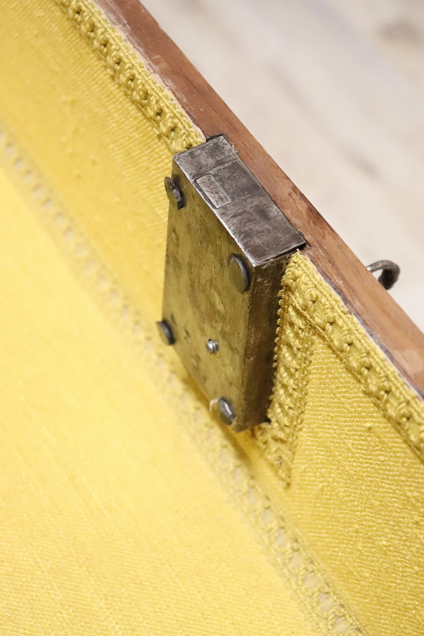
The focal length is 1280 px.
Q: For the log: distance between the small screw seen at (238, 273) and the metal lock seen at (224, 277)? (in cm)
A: 1.3 centimetres
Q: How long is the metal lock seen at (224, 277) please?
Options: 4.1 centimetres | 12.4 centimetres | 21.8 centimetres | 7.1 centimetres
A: 7.1 centimetres
